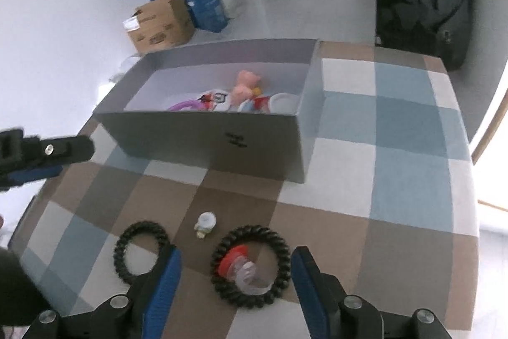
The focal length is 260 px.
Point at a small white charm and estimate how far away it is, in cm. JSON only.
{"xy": [206, 224], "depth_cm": 17.0}
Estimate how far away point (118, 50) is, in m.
1.027
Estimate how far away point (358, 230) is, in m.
0.149
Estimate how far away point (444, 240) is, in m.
0.124
